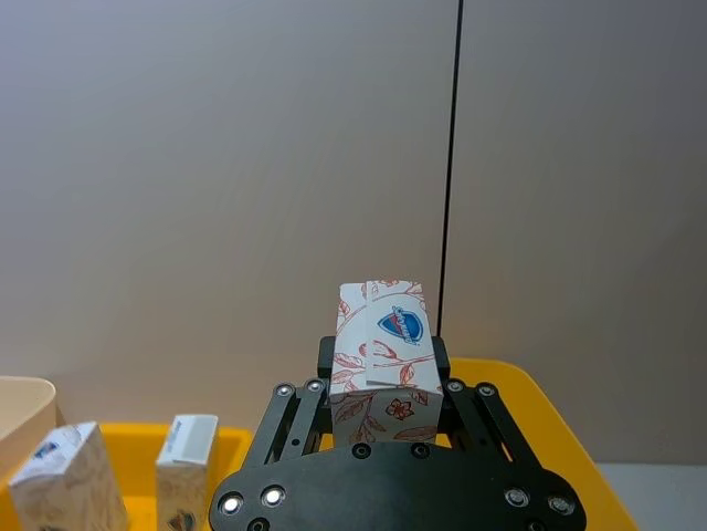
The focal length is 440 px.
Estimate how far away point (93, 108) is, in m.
0.395
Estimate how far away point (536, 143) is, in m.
0.398
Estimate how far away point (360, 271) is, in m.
0.429
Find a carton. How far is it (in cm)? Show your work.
Position in the image: (383, 356)
Endpoints: (331, 363), (435, 359)
Size in the image = √((435 - 331)² + (363 - 359)²) = 104 px
Real size ≈ 3.5 cm
Distance = focal length × real size / size in the image = 440 × 3.5 / 104 = 14.8 cm
